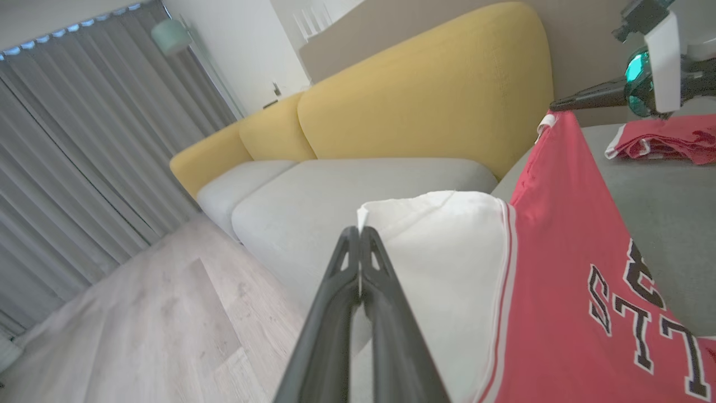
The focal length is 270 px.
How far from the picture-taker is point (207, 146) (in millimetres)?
2319

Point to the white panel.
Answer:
[436,252]

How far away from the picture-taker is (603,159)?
18.83 inches

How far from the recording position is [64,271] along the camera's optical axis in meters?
2.45

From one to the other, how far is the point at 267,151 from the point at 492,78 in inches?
68.94

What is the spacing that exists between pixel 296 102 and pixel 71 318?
251.1cm

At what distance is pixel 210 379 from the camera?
96.0 cm

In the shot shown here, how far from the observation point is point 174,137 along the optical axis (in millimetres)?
2860

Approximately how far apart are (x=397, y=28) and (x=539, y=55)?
583mm

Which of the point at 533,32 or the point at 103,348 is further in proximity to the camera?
the point at 103,348

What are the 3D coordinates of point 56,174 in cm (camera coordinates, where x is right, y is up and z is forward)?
(-273.4, 34.9, 234.5)

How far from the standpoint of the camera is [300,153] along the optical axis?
1661 mm

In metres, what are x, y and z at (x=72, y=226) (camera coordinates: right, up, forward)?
(-2.682, -0.124, 2.455)

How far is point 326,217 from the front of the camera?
2.568ft

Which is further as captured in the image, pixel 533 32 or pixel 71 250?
pixel 71 250

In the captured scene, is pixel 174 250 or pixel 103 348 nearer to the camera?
pixel 103 348

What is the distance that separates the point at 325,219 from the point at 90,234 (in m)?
3.06

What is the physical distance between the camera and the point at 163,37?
7.479ft
